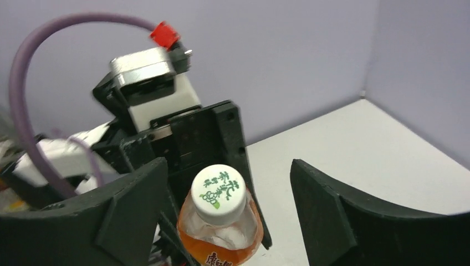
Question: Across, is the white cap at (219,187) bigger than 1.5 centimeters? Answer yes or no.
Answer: yes

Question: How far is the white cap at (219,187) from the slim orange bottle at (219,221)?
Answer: around 1.8 centimeters

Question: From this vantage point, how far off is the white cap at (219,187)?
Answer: around 13.0 centimeters

